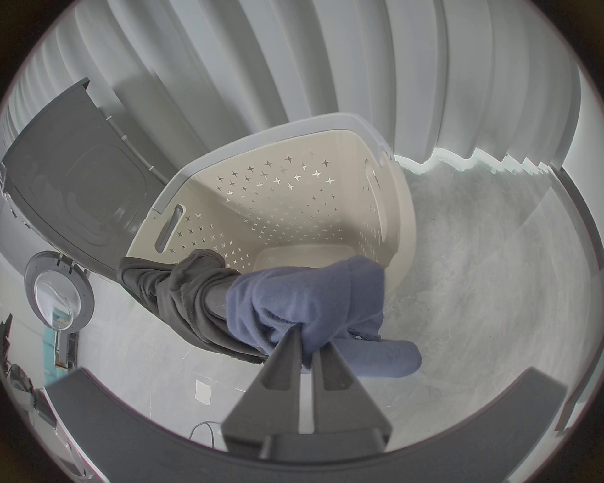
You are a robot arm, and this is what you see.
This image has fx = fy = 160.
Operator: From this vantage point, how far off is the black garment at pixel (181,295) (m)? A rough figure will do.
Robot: Maybe 0.13 m.
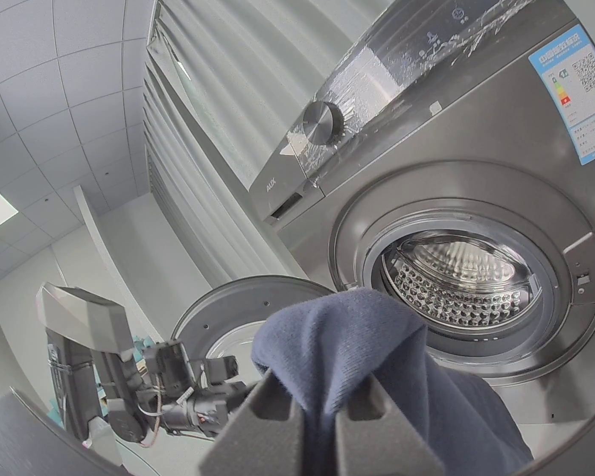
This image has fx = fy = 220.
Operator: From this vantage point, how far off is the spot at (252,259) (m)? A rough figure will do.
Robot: Maybe 1.74 m.
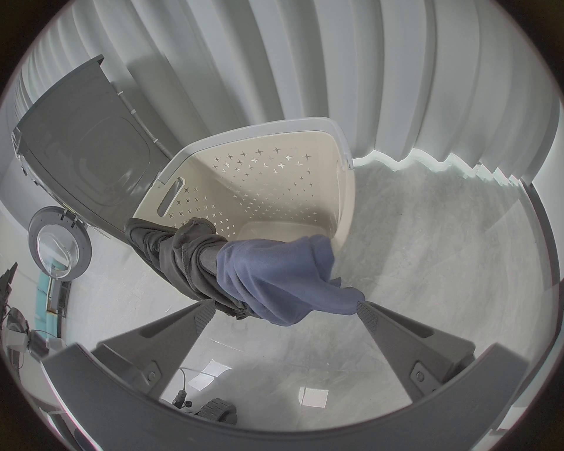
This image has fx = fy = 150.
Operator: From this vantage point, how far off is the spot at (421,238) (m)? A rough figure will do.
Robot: Maybe 0.40 m.
